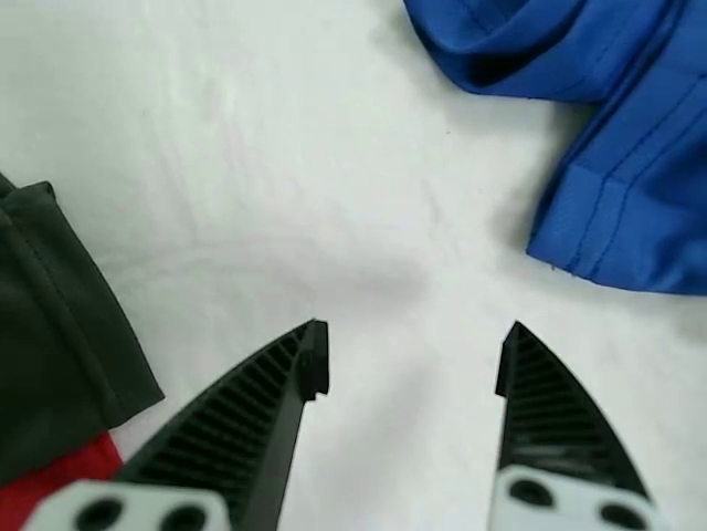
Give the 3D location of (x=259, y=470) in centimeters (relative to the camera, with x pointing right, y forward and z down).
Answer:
(-1.6, 8.4, 3.4)

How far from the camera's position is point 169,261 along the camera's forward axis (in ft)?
0.55

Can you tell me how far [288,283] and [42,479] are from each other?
3.97 inches

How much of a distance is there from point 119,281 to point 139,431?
0.05 metres

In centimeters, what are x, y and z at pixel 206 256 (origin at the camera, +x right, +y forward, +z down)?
(-4.9, 16.6, -0.3)

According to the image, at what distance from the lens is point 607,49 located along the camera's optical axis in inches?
4.82

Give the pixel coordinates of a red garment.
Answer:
[50,491]

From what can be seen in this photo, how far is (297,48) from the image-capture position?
156 mm

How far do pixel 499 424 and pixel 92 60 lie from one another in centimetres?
17.7

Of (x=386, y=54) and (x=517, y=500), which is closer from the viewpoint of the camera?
(x=517, y=500)

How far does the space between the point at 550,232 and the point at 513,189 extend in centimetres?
2.2

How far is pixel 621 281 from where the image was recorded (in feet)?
0.45

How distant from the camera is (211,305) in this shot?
16.7cm

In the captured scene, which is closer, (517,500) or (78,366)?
(517,500)

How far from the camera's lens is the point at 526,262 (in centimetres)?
15.3

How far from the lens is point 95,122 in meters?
0.17

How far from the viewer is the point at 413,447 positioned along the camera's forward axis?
163 millimetres

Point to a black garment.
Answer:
(55, 333)
